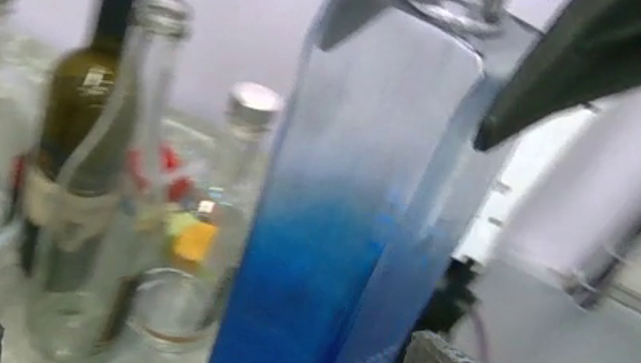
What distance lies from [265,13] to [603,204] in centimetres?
46.5

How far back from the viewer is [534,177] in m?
0.57

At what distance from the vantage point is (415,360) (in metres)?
0.14

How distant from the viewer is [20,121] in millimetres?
527

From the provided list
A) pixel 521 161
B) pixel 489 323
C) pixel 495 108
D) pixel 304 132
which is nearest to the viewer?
pixel 495 108

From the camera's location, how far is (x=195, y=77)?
899 millimetres

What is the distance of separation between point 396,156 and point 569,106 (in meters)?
0.06

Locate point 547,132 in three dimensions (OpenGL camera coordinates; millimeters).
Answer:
(168, 35, -556)

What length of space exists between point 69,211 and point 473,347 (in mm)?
473

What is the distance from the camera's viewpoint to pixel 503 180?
566mm

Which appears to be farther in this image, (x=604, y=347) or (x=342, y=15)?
(x=604, y=347)

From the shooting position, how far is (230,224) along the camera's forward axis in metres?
0.53

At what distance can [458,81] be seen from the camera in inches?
8.16

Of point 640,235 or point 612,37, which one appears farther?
point 640,235

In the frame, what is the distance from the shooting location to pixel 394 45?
217 millimetres

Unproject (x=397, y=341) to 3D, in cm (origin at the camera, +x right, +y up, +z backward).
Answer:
(3.1, -6.6, -28.8)

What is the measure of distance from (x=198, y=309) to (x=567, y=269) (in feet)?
1.77

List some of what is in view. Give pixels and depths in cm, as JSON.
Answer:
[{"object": "bottle", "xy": [354, 272], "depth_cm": 24.1}]
